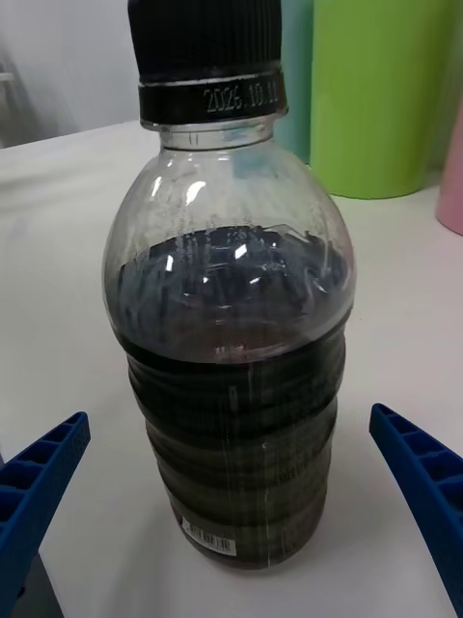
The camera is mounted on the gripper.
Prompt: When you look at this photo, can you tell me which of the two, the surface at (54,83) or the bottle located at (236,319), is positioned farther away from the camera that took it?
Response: The surface at (54,83).

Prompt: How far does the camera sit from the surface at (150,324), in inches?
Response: Approx. 3.3 in.

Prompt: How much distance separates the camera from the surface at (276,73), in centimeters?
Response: Approx. 7.9 cm.

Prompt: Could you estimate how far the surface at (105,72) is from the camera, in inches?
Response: Approx. 42.8 in.

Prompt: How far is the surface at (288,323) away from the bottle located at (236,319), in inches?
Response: Approx. 0.5 in.

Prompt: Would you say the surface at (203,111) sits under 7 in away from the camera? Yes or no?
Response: Yes.

